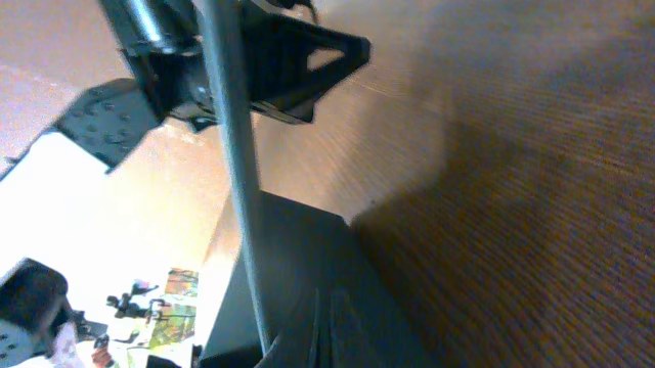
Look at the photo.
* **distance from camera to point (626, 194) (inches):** 4.9
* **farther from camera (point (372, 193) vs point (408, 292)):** point (372, 193)
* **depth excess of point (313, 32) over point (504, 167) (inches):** 2.1
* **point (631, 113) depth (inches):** 5.1
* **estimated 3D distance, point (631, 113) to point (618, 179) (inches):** 1.1
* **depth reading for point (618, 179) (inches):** 5.0
